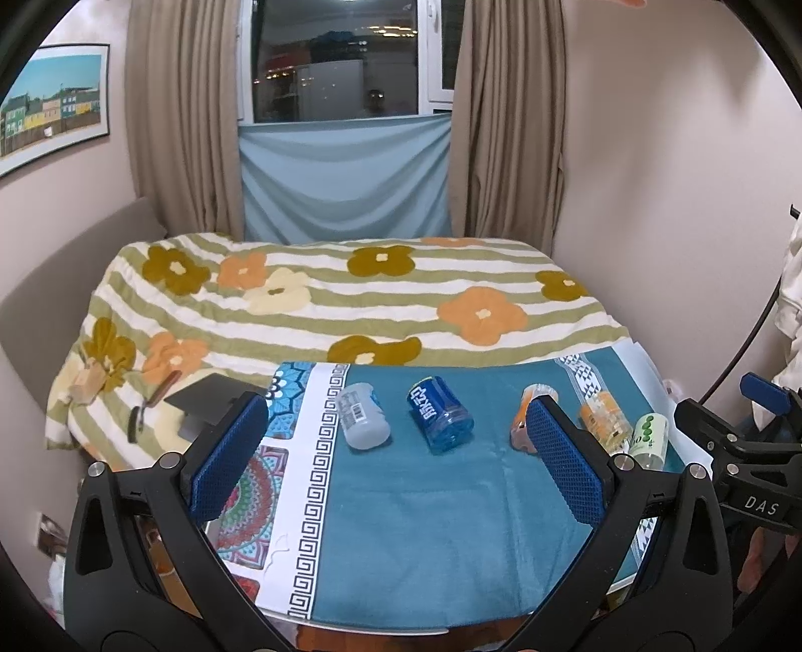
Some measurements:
- Which side of the image, left or right, is farther from the yellow-orange cup located at [604, 422]?
A: right B: left
- B
- For someone facing the lens head-on, which arm, right or left, would have to reach across their body to touch the yellow-orange cup located at [604, 422]?
A: left B: right
- B
